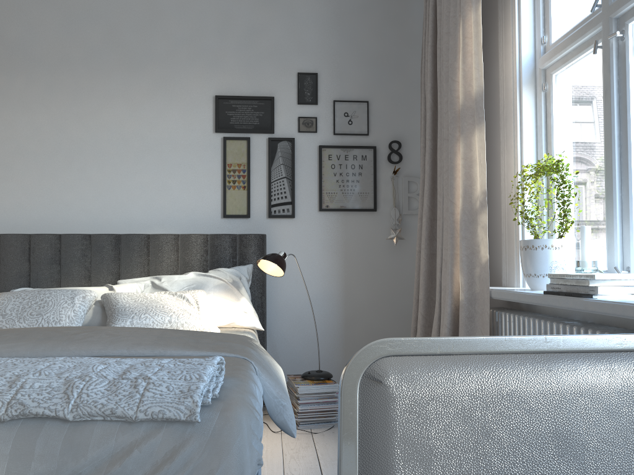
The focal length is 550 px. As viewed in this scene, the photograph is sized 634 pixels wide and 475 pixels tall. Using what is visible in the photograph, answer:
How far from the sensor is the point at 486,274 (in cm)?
244

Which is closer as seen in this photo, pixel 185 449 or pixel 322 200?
pixel 185 449

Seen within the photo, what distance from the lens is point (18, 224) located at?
10.8 feet

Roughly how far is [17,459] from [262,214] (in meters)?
2.38

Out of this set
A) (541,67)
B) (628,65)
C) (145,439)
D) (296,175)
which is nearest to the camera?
(145,439)

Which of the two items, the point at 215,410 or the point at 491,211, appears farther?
the point at 491,211

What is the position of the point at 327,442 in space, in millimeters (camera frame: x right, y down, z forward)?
(52, 944, 2655)

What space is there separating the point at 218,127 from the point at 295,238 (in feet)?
2.75

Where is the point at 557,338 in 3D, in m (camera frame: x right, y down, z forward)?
(0.21, 0.08, 0.47)

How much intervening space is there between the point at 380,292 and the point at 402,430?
306 centimetres

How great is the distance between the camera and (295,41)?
137 inches

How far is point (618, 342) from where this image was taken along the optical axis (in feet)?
1.55

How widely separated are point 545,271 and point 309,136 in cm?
178

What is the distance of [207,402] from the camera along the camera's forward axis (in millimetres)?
1280

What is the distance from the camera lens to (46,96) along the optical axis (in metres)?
3.33

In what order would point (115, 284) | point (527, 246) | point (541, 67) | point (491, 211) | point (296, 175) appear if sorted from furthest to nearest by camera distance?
point (296, 175) > point (115, 284) > point (491, 211) > point (541, 67) > point (527, 246)

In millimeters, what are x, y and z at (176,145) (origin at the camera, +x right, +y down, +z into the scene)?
(-869, -634, 3388)

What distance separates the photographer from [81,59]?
335 cm

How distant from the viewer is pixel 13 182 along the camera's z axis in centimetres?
329

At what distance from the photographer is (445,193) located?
2791 millimetres

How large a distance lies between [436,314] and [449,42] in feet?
4.57

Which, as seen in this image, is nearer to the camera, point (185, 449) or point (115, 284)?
point (185, 449)

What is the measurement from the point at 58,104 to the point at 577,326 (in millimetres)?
3079
